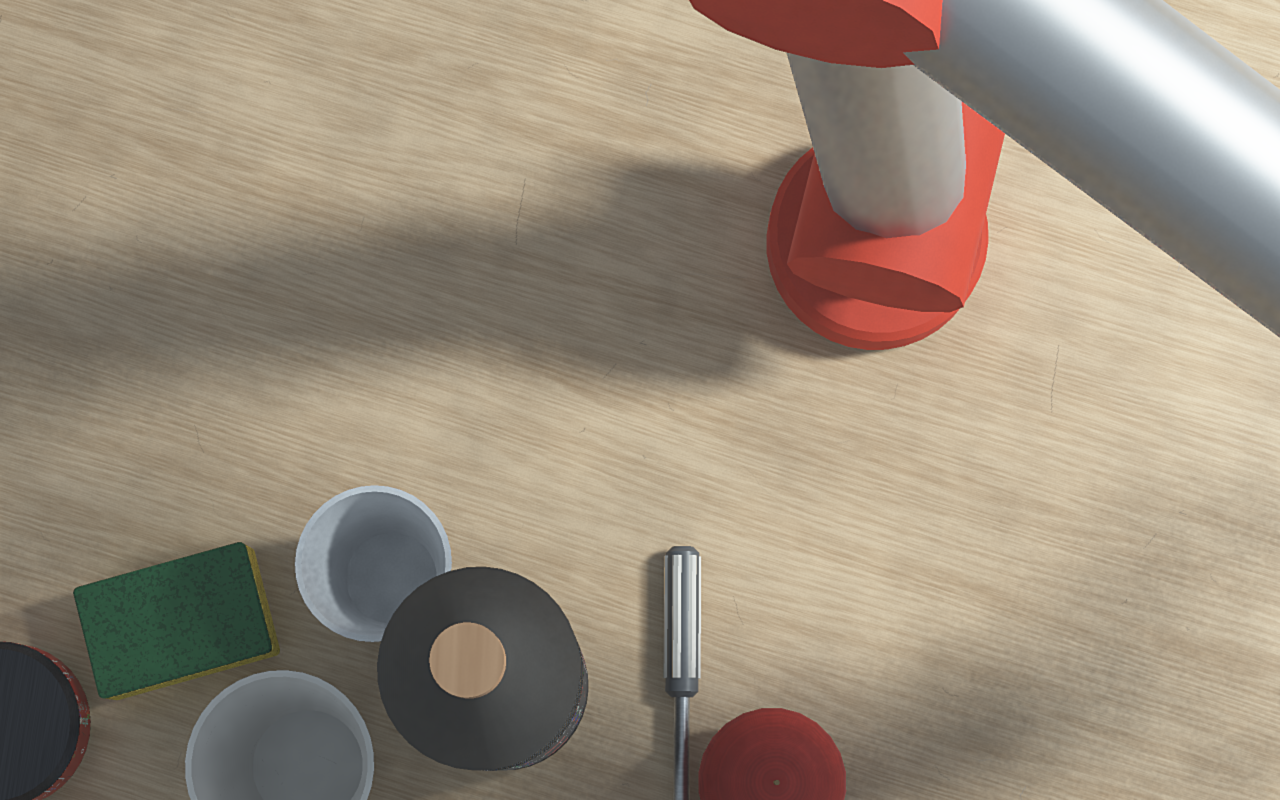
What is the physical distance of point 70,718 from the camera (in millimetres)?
1273

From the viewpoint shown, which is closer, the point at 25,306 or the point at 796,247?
the point at 796,247

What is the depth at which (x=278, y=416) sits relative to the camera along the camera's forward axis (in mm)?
1331

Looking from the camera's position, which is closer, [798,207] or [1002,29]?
[1002,29]

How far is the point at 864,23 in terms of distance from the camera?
0.826m

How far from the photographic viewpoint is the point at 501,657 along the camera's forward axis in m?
1.004

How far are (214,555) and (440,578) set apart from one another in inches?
9.46

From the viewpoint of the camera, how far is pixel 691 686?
129.5cm

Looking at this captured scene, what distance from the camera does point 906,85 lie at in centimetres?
96.0

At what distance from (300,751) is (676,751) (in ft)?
0.643

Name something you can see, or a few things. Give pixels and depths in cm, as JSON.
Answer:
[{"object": "screwdriver", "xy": [682, 651], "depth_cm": 129.6}, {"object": "cup", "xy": [368, 558], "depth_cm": 131.6}]

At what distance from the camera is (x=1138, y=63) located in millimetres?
829

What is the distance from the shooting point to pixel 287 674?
120.2 centimetres

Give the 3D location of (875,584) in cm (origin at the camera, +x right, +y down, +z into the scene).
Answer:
(12.4, 9.7, 132.0)

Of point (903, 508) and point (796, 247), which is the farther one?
point (903, 508)

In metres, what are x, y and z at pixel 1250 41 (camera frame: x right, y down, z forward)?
(0.333, -0.196, 1.364)

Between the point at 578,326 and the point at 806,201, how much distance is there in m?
0.179

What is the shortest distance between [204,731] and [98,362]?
0.772ft
